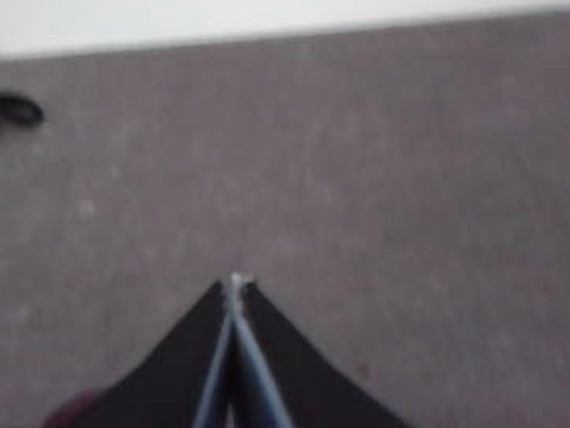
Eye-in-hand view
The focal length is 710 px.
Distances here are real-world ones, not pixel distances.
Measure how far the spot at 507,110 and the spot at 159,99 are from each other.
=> 291 mm
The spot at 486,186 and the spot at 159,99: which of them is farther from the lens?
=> the spot at 159,99
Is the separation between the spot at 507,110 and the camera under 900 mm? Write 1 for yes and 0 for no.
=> 1
